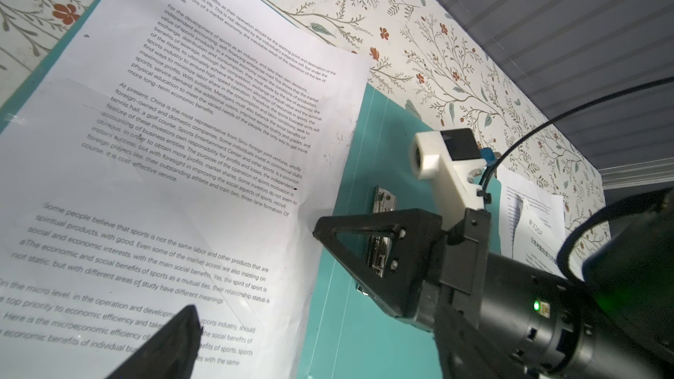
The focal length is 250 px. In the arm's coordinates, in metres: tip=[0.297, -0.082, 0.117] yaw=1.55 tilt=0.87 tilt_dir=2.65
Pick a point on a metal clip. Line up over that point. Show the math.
Metal clip: at (384, 199)
Going straight down, the gripper lands at: (245, 289)
Offset right in the picture ≈ 0.135 m
Offset up in the picture ≈ 0.072 m
Picture right, in the arm's axes = (cos(yaw), sin(yaw)) = (cos(1.55), sin(1.55)) = (0.021, 1.000)
Picture up, in the arm's axes = (-sin(yaw), cos(yaw)) = (-1.000, 0.021)
Move = offset right × picture right + offset up × picture up = 0.135 × (0.021, 1.000) + 0.072 × (-1.000, 0.021) = (-0.069, 0.137) m
Target = tip + move = (0.297, -0.082) + (-0.069, 0.137) = (0.228, 0.055) m
Length of the move = √((-0.069)² + 0.137²) = 0.153 m
Lined up before moving (within 0.02 m)? 0.153 ≥ 0.02, so no
